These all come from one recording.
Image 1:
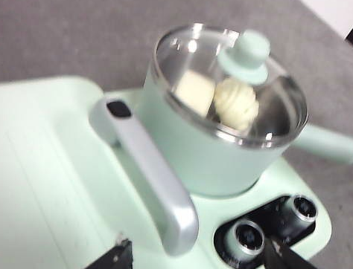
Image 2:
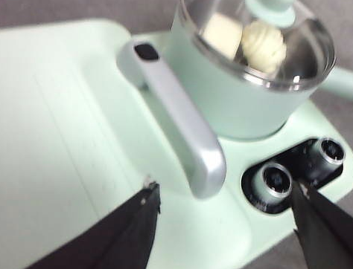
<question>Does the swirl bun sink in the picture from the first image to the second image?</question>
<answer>no</answer>
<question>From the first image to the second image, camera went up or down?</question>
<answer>down</answer>
